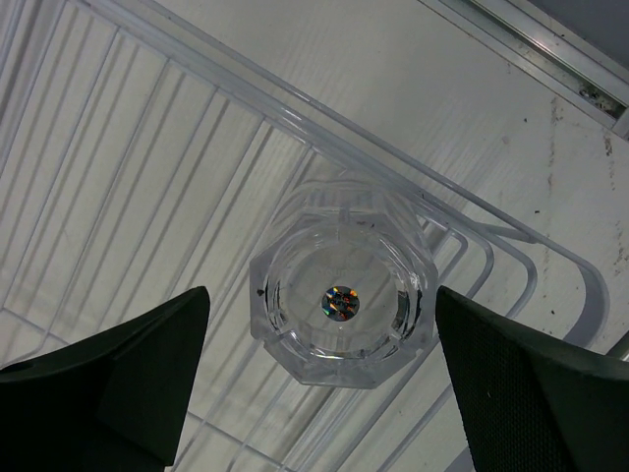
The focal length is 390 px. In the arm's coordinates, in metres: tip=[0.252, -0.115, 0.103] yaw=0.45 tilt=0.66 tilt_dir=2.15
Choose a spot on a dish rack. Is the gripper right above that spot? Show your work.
Dish rack: at (153, 151)
Where the gripper would land: (318, 288)
Gap right in the image ≈ -0.112 m
Gap up in the image ≈ 0.052 m
Image right, in the arm's axes = (cos(yaw), sin(yaw)) = (cos(0.45), sin(0.45)) = (0.900, 0.435)
Image up, in the arm's axes = (-sin(yaw), cos(yaw)) = (-0.435, 0.900)
Move = gap right × image right + gap up × image up = -0.112 × (0.900, 0.435) + 0.052 × (-0.435, 0.900) = (-0.123, -0.002) m
Goal = tip + move = (0.252, -0.115) + (-0.123, -0.002) = (0.129, -0.117) m
Length of the move = √((-0.123)² + (-0.002)²) = 0.123 m
Lined up (within 0.02 m)? 0.123 ≥ 0.02, so no
